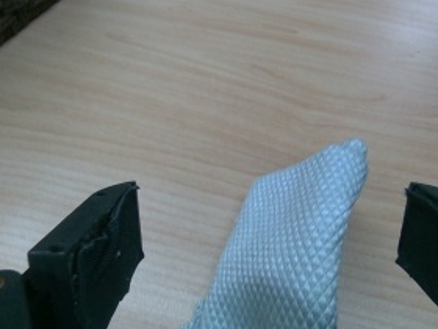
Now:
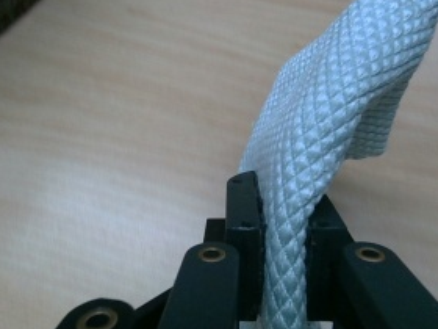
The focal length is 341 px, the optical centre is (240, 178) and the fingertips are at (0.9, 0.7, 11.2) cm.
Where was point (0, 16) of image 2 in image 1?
out of view
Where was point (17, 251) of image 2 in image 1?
[9, 230]
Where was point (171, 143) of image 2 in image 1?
[148, 141]
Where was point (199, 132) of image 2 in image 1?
[173, 132]
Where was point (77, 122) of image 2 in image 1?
[64, 126]
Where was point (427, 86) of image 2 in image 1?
[360, 98]
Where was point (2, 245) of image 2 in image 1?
out of view
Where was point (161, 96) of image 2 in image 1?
[139, 104]
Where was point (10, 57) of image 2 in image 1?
[0, 71]
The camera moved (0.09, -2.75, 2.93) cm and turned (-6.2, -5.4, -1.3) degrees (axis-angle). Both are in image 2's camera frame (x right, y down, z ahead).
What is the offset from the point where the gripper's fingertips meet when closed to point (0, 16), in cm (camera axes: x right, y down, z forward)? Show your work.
Same point in image 1: out of view, so can't triangulate
Estimated depth ≈ 21.4 cm
Right of the camera ≈ -15.2 cm
Down from the camera ≈ -10.3 cm
Offset = (right, down, depth) - fingertips = (-15.2, -10.3, 21.4) - (0.9, 0.7, 11.2) = (-16.1, -11.0, 10.2) cm
Between the fingers? no
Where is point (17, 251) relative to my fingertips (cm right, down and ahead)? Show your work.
Same point in image 1: (9, 230)
Lens distortion: small
Corrected for the turn = (9, 230) rotated by (6.2, 5.4, 1.3) degrees = (54, 186)
Parallax in y = 186 - 251 = -65 px
Pixels from centre = 186 - 178 = 8 px
Depth = (focal length · move down - pixels from centre · move ahead) / parallax = (341 · (-2.75) - 8 · 2.93) / (-65) = (-937.75 - 23.44) / (-65) = -961.19 / (-65) = 14.8 cm
Right of the camera = (x - centre x) · depth / focal length = (17 - 240) · 14.8 / 341 = -9.7 cm
Down from the camera = (y - centre y) · depth / focal length = (251 - 178) · 14.8 / 341 = 3.2 cm
Offset = (right, down, depth) - fingertips = (-9.7, 3.2, 14.8) - (0.9, 0.7, 11.2) = (-10.6, 2.5, 3.6) cm
Between the fingers? no
